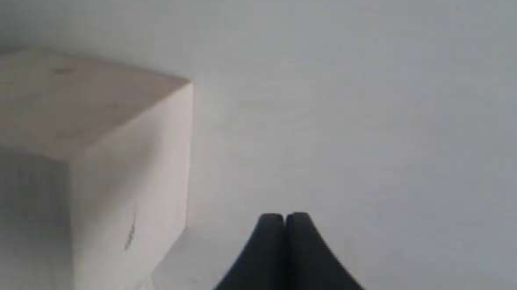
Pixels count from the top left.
wrist cam up-down from the gripper's centerline to the large pale wood cube at [96, 133] (m): up: 0.025
the large pale wood cube at [96, 133] observed depth (m): 0.132
hand lateral shift for the large pale wood cube at [96, 133] (m): left: 0.057
